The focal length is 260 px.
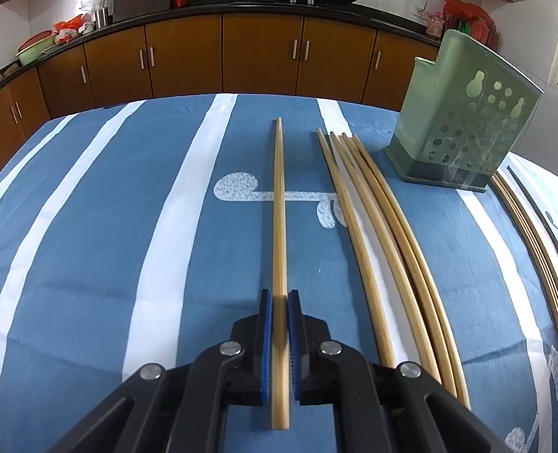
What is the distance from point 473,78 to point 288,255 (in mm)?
194

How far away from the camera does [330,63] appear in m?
1.111

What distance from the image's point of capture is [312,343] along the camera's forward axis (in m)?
0.079

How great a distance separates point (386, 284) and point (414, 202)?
91 mm

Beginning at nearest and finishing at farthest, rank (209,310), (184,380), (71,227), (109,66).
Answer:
(184,380) → (209,310) → (71,227) → (109,66)

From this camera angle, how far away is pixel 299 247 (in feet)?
0.512

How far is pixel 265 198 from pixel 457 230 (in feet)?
0.527

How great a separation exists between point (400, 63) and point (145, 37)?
4.359ft

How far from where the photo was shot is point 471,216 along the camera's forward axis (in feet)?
0.636

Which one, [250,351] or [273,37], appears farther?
[273,37]

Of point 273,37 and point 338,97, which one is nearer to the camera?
point 273,37

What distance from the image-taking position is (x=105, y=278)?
0.422ft

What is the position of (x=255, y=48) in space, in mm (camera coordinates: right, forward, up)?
(-115, 1030, 865)

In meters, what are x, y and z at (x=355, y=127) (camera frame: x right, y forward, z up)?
(0.088, 0.273, 0.115)

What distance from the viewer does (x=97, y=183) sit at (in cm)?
18.3

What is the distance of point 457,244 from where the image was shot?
0.168 meters

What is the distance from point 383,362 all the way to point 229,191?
5.90 inches

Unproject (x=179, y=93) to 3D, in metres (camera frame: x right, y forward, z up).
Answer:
(-0.520, 1.156, 0.706)

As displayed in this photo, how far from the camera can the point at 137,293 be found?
0.125m

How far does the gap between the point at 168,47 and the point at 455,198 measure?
4.366ft

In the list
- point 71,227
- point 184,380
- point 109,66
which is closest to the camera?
point 184,380

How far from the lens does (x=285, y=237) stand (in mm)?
157

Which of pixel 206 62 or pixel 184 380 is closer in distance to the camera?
pixel 184 380
